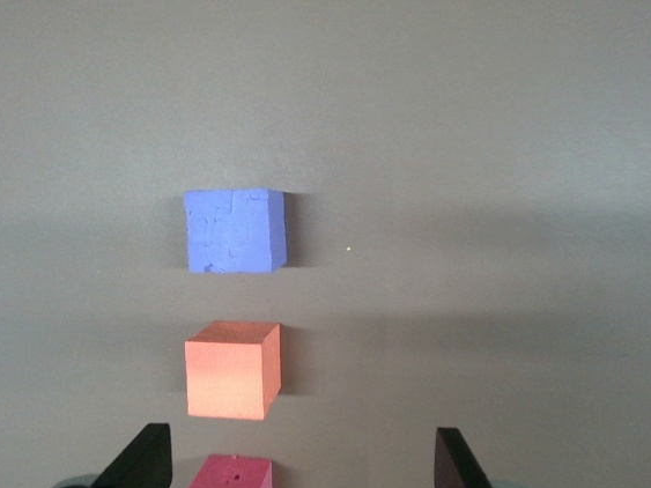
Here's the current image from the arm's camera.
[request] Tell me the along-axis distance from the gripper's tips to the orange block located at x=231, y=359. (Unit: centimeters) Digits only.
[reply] 16.7
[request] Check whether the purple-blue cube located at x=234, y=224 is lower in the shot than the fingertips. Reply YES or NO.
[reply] NO
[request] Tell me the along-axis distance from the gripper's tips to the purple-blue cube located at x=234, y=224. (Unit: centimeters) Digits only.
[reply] 16.2
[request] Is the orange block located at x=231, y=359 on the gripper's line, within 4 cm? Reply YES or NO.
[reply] NO
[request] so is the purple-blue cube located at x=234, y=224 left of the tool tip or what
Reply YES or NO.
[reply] YES
